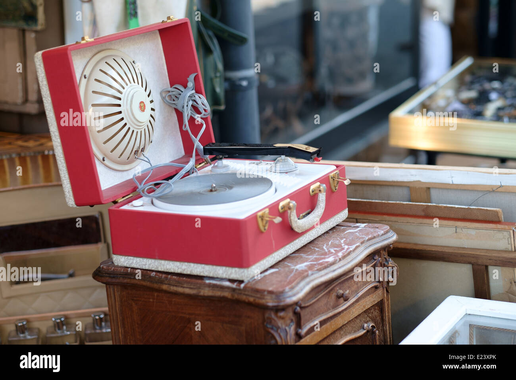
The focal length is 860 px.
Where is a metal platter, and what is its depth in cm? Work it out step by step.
Pixel: (214, 191)
Edges: (153, 199), (272, 184)
Size in pixels = √((272 - 153)² + (199 - 184)²) = 120 px
Real size ≈ 19.7 cm
Depth = focal length × real size / size in pixels = 860 × 19.7 / 120 = 141.2 cm
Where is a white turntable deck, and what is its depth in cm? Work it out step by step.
Pixel: (232, 187)
Edges: (123, 208), (335, 168)
Size in pixels = √((335 - 123)² + (208 - 168)²) = 216 px
Real size ≈ 35.3 cm
Depth = focal length × real size / size in pixels = 860 × 35.3 / 216 = 140.5 cm
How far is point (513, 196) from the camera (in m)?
1.64
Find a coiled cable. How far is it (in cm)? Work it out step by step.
Pixel: (188, 111)
Edges: (155, 197), (195, 73)
Size in pixels = √((195 - 155)² + (197 - 73)²) = 130 px
Real size ≈ 23.7 cm
Depth = focal length × real size / size in pixels = 860 × 23.7 / 130 = 156.8 cm
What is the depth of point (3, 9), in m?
2.06
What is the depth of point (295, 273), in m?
1.33
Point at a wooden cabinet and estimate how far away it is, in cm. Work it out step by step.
Pixel: (264, 299)
Edges: (110, 315), (388, 284)
Size in pixels = √((388 - 110)² + (315 - 284)²) = 280 px
Real size ≈ 45.1 cm
Depth = focal length × real size / size in pixels = 860 × 45.1 / 280 = 138.5 cm
